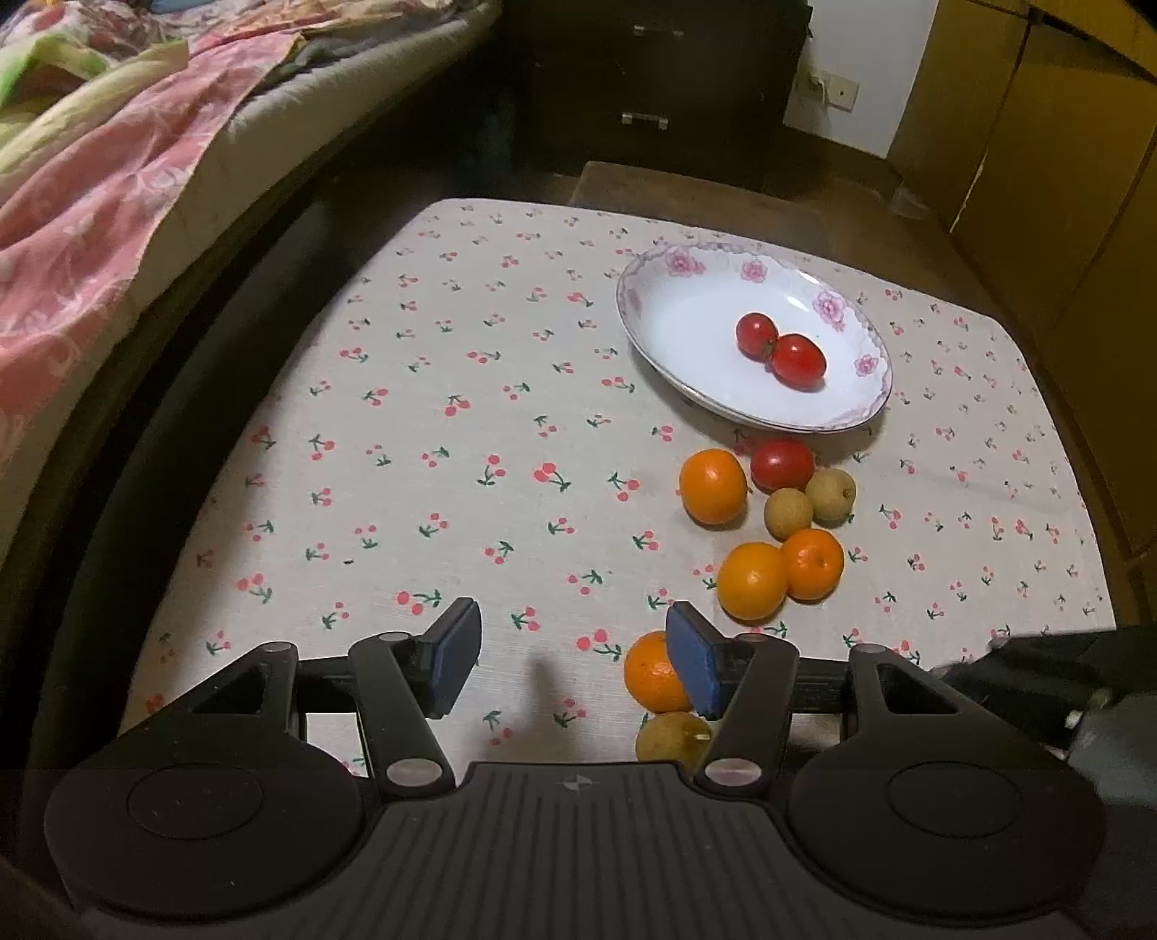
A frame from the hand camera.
If something struck the small round tomato seen at [757, 334] on its right as seen in the photo, would the small round tomato seen at [757, 334] move toward the edge or the middle of the frame?
[a] the edge
[b] the middle

b

The small round tomato seen at [757, 334] would linger in the frame longest under a pan in which direction, left or right?
[a] right
[b] left

a

Sliding the camera sideways to get the orange seen at [753, 575] out of the shot quickest, which way should it move, left or right?
[a] right
[b] left

b

